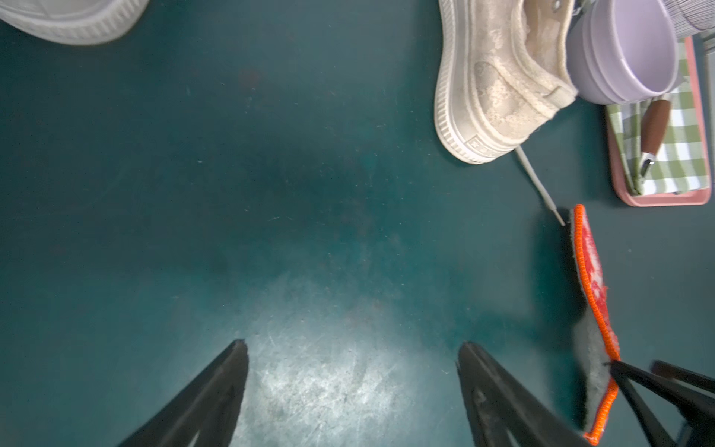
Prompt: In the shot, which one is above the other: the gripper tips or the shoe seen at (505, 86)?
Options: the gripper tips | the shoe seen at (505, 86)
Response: the shoe seen at (505, 86)

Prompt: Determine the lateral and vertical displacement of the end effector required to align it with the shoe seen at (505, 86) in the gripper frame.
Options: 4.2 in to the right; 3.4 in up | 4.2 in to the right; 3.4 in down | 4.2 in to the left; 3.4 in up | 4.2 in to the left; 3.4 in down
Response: 4.2 in to the right; 3.4 in up

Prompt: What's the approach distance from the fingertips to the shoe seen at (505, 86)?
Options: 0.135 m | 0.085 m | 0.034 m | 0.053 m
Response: 0.135 m

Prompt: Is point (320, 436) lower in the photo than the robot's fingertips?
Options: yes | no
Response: yes

